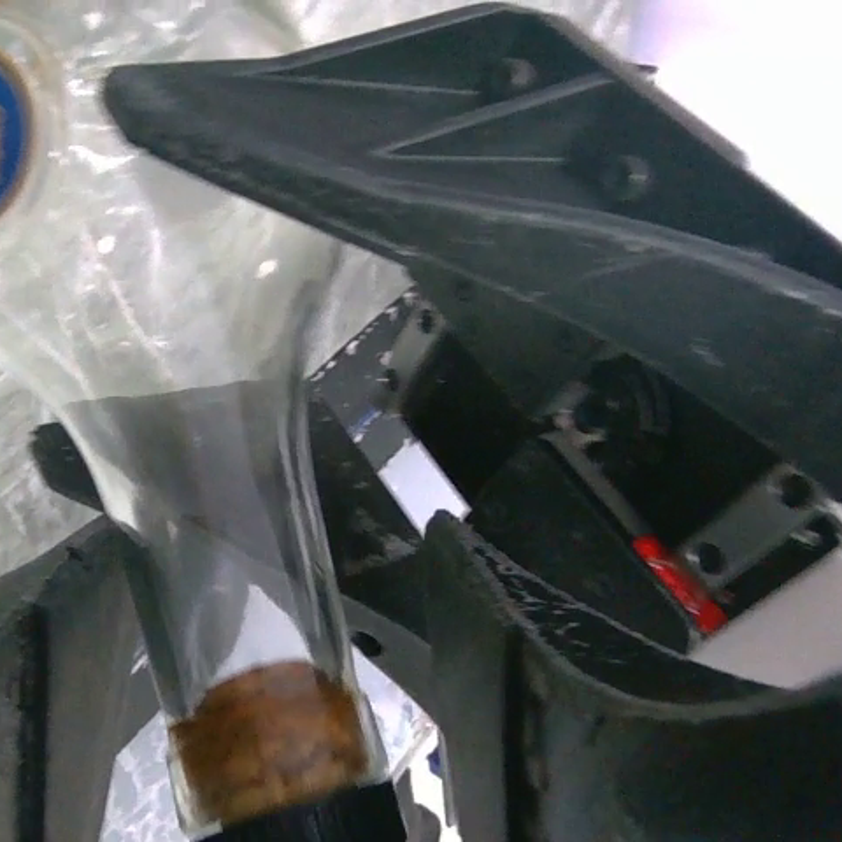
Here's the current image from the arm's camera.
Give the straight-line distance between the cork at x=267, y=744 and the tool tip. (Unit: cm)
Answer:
4.9
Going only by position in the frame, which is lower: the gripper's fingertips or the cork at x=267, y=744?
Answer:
the cork at x=267, y=744
